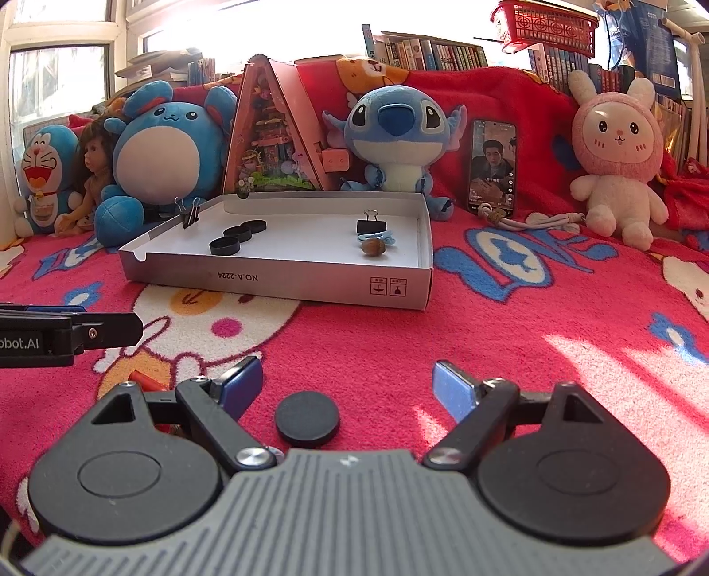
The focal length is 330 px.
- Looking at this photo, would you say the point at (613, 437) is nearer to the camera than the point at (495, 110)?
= Yes.
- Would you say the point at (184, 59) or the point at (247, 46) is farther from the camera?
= point at (247, 46)
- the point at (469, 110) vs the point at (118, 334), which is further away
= point at (469, 110)
